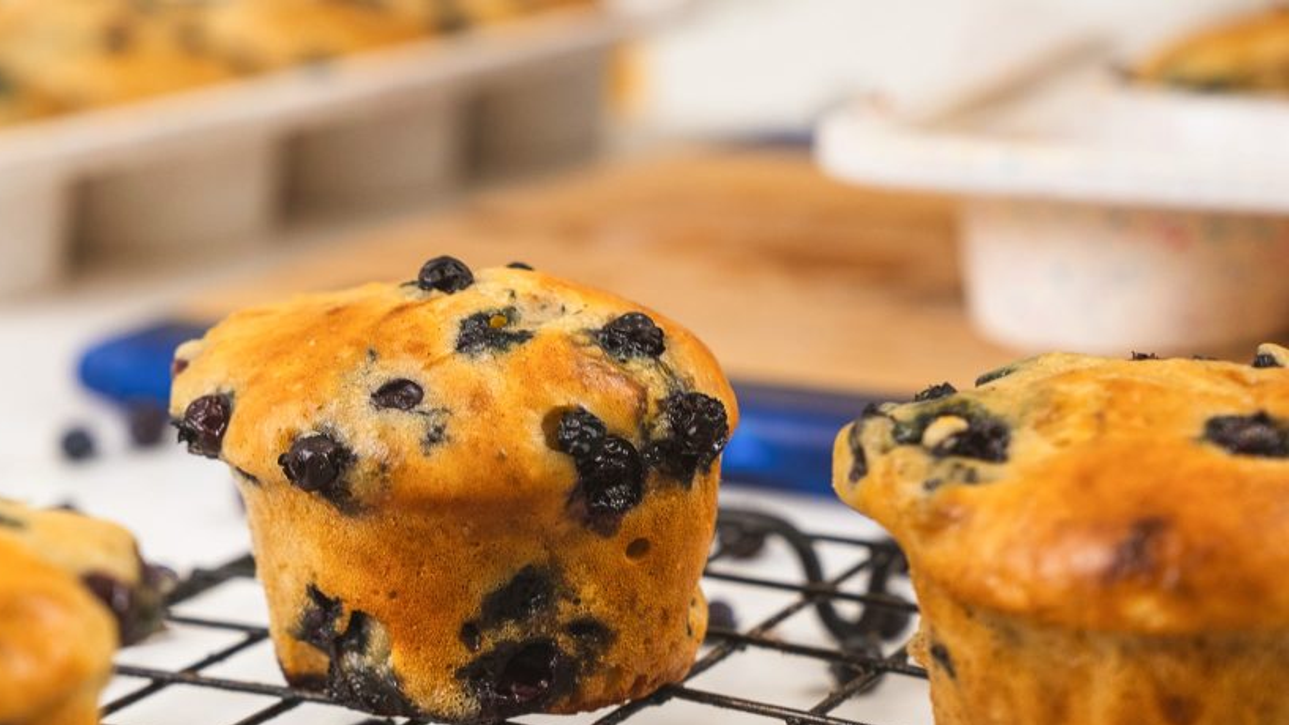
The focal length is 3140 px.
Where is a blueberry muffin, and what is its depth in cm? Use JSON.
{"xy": [469, 484], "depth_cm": 40.4}
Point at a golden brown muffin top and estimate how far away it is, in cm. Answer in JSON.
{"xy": [453, 393], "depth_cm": 40.7}
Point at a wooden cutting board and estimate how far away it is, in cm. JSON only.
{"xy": [709, 265], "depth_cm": 71.1}
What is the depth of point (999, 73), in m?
0.69
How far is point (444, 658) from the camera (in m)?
0.42
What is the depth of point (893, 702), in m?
0.45
